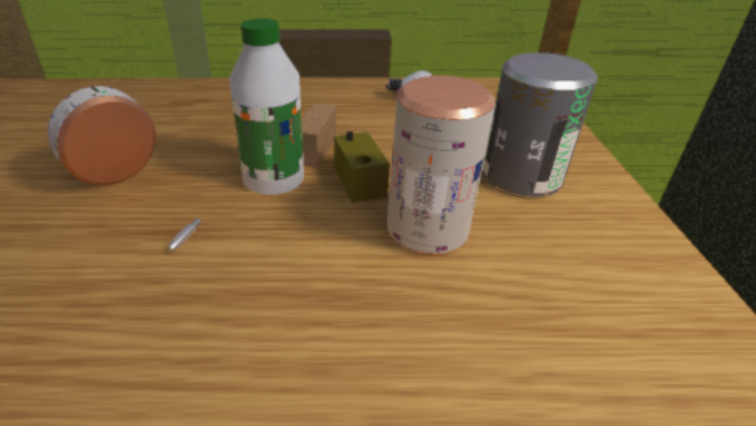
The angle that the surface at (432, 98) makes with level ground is 0 degrees.
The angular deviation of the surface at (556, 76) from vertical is 88 degrees.
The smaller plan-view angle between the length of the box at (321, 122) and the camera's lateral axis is 78 degrees.
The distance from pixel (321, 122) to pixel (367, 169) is 89mm.
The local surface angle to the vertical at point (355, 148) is 87 degrees.
